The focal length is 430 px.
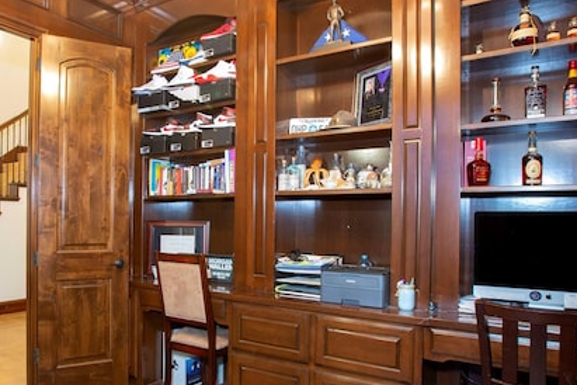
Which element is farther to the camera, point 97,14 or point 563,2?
point 97,14

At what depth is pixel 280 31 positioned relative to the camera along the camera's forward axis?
9.55 ft

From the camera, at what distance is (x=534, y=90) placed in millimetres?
2338

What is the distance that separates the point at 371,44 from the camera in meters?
2.58

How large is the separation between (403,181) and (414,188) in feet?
0.24

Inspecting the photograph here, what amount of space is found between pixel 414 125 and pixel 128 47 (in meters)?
2.37

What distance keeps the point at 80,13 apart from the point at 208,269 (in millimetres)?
2154

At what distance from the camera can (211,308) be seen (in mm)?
2640

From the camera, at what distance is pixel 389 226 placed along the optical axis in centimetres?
276

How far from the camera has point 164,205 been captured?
354cm

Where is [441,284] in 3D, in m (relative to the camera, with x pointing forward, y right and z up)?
(2.39, 0.82, -0.50)

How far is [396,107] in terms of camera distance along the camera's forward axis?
2506mm

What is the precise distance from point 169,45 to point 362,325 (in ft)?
8.81

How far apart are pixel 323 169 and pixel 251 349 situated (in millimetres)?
1240

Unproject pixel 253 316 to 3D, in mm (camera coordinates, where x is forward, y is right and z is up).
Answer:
(2568, -219, -759)

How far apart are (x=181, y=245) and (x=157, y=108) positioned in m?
1.07

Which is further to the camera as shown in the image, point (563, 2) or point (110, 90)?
point (110, 90)

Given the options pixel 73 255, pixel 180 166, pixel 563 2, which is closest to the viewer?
pixel 563 2

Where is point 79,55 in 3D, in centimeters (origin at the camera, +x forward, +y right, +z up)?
(294, -150, 98)

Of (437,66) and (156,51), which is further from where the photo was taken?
(156,51)

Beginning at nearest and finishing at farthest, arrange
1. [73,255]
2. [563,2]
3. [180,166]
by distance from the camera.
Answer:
[563,2], [73,255], [180,166]

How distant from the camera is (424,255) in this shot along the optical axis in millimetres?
2406

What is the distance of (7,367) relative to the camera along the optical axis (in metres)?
3.40
